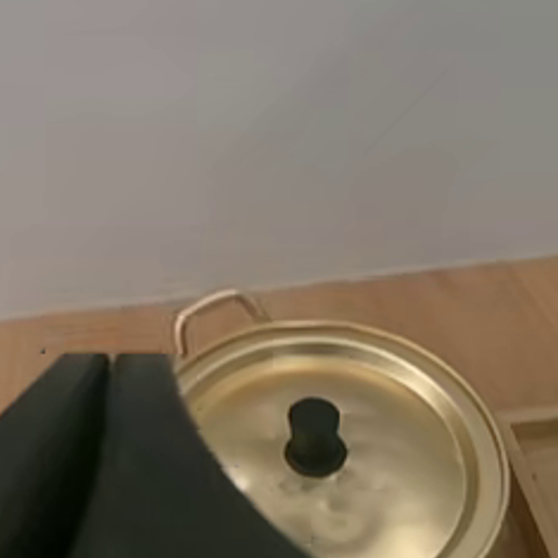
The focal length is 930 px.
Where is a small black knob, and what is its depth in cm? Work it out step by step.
Pixel: (316, 449)
Edge pixels: (316, 397), (316, 476)
Size in the image = 476 - 397 = 79 px
Physical size: about 3.4 cm
Distance from the camera = focal length * physical size / size in the image = 930 * 3.4 / 79 = 40.0 cm
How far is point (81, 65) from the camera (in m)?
0.528
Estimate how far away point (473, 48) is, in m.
0.545
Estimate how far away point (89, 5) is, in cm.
50.8
